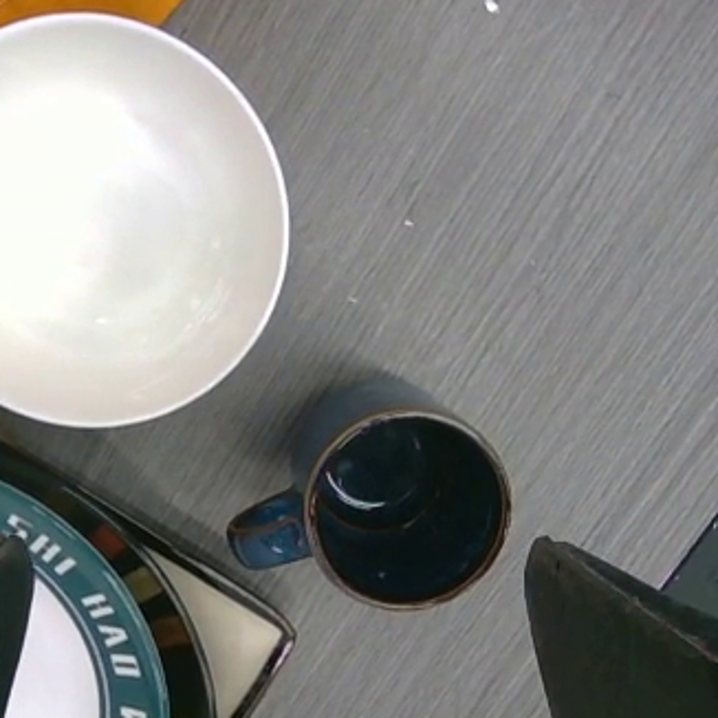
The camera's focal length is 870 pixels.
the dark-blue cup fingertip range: 6.8 inches
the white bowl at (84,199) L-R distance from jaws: left by 2.6 inches
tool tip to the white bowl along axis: 6.8 inches
